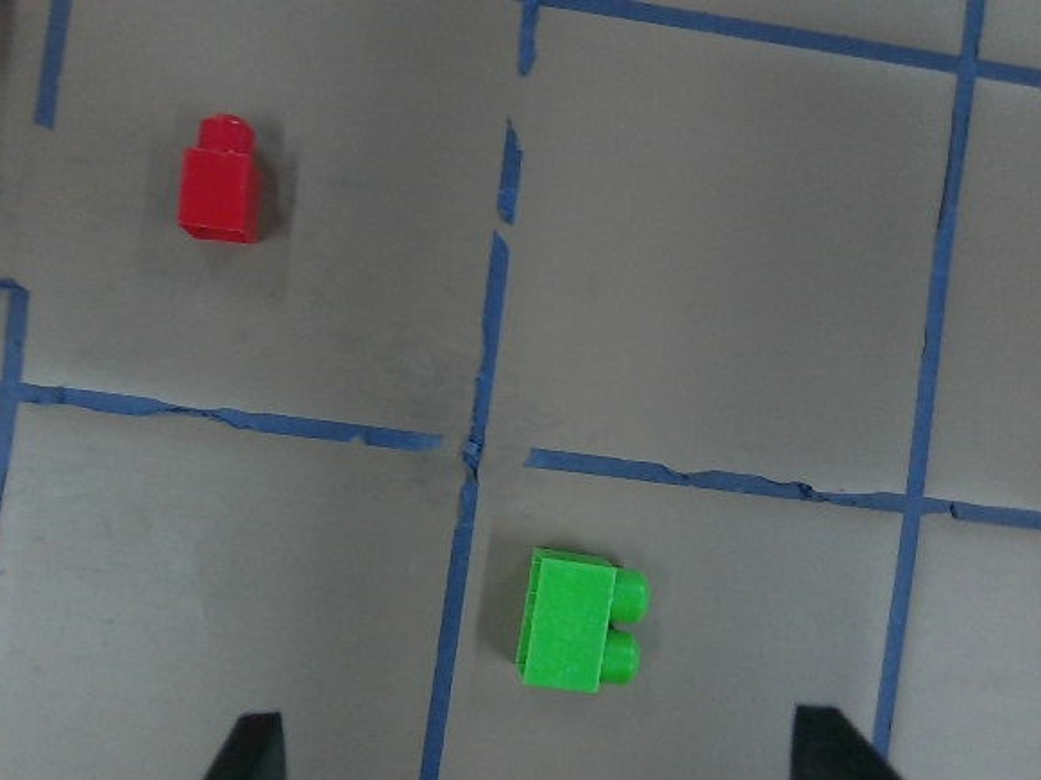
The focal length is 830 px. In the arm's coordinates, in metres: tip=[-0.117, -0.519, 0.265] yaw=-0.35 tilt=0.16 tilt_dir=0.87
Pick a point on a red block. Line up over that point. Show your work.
Red block: pixel (220, 195)
Going straight down, the gripper lands at: (468, 563)
Gap right in the picture: about -0.116 m
Gap up in the picture: about 0.181 m
Picture right, in the arm's axes = (cos(yaw), sin(yaw)) = (cos(-0.35), sin(-0.35)) = (0.939, -0.343)
Picture up, in the arm's axes = (-sin(yaw), cos(yaw)) = (0.343, 0.939)
Move = gap right * picture right + gap up * picture up = -0.116 * (0.939, -0.343) + 0.181 * (0.343, 0.939) = (-0.047, 0.210) m
New position = tip + move = (-0.117, -0.519) + (-0.047, 0.210) = (-0.164, -0.309) m
Length of the move = sqrt((-0.047)^2 + 0.210^2) = 0.215 m
Lined up to begin with (within 0.02 m)? 0.215 >= 0.02, so no
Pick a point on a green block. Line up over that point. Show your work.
Green block: pixel (569, 648)
Going straight down, the gripper lands at: (468, 563)
Gap right in the picture: about 0.047 m
Gap up in the picture: about -0.038 m
Picture right, in the arm's axes = (cos(yaw), sin(yaw)) = (cos(-0.35), sin(-0.35)) = (0.939, -0.343)
Picture up, in the arm's axes = (-sin(yaw), cos(yaw)) = (0.343, 0.939)
Move = gap right * picture right + gap up * picture up = 0.047 * (0.939, -0.343) + (-0.038) * (0.343, 0.939) = (0.031, -0.052) m
New position = tip + move = (-0.117, -0.519) + (0.031, -0.052) = (-0.086, -0.571) m
Length of the move = sqrt(0.031^2 + (-0.052)^2) = 0.061 m
Lined up to begin with (within 0.02 m)? 0.061 >= 0.02, so no
